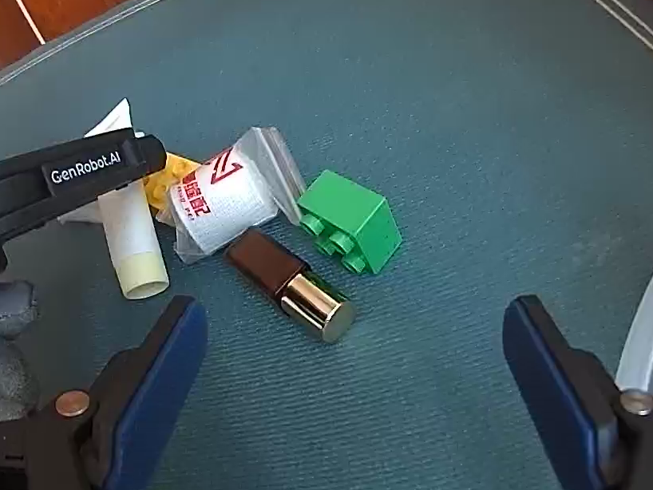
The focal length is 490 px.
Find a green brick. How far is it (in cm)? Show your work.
Pixel: (347, 221)
Edge pixels: (302, 194), (395, 250)
Size in the image = √((395 − 302)² + (250 − 194)²) = 109 px
Physical size ≈ 4.2 cm
Depth = focal length × physical size ÷ size in the image = 490 × 4.2 ÷ 109 = 18.9 cm
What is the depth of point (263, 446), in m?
0.155
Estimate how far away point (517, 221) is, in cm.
19.2
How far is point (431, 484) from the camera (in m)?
0.134
